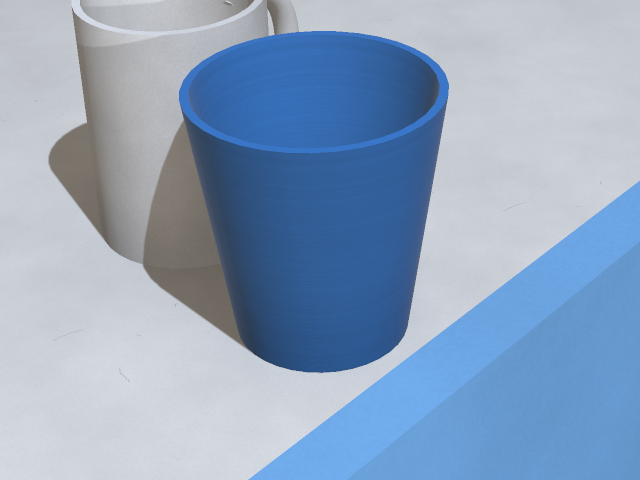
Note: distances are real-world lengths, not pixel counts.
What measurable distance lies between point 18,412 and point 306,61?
15.3 centimetres

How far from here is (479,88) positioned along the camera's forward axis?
2.176 ft

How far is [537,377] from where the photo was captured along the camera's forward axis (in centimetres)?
22.8

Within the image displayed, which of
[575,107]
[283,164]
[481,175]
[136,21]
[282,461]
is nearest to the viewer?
[282,461]

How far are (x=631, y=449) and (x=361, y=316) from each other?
0.213 m

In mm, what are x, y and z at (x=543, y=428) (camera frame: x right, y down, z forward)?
(36, 30, 236)

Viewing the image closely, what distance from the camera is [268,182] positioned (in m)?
0.440

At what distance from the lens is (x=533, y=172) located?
0.598 meters

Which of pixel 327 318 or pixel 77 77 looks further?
pixel 77 77

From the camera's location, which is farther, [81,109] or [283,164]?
[81,109]

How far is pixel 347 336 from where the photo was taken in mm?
481

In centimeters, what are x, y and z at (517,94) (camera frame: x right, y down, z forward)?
(8.9, -6.5, 65.7)

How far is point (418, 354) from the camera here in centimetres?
21.6

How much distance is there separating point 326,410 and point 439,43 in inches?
11.10

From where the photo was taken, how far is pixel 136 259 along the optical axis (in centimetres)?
55.0

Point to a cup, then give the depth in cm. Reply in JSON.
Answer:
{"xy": [317, 209], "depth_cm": 44.4}

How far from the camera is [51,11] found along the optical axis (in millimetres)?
752

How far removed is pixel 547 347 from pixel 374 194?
0.727 feet
